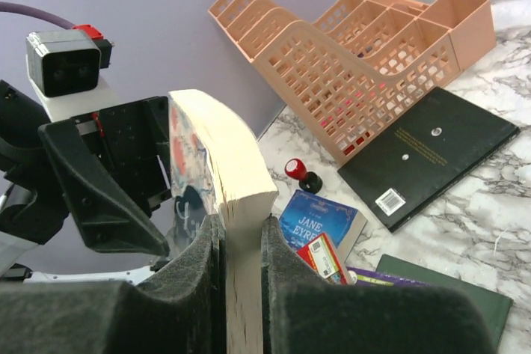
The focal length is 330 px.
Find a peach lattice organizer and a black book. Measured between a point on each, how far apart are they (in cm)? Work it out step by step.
Peach lattice organizer: at (352, 65), depth ≈ 47.1 cm
Black book: at (446, 134), depth ≈ 48.2 cm
Difference across the image ≈ 17.5 cm
Depth difference = 48.2 - 47.1 = 1.1 cm
Distance = sqrt(difference across the image^2 + depth difference^2) = sqrt(17.5^2 + 1.1^2) = 17.5 cm
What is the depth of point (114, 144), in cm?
26.1
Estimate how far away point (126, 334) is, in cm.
3.1
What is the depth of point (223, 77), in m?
0.749
